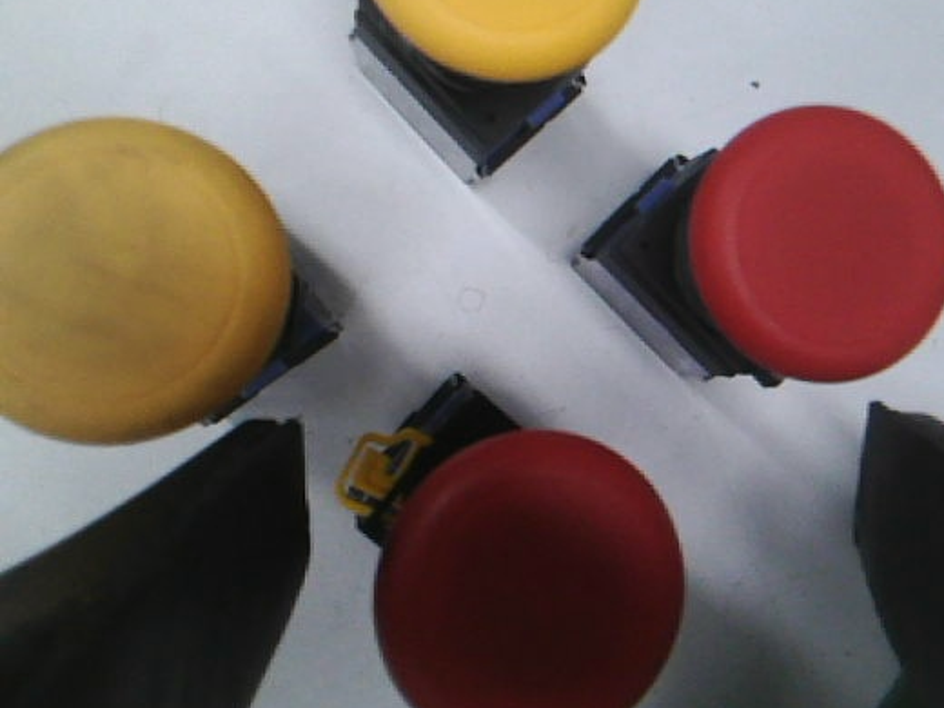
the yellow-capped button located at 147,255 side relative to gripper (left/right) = Left
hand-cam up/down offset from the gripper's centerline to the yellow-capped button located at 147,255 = Up by 3.7 cm
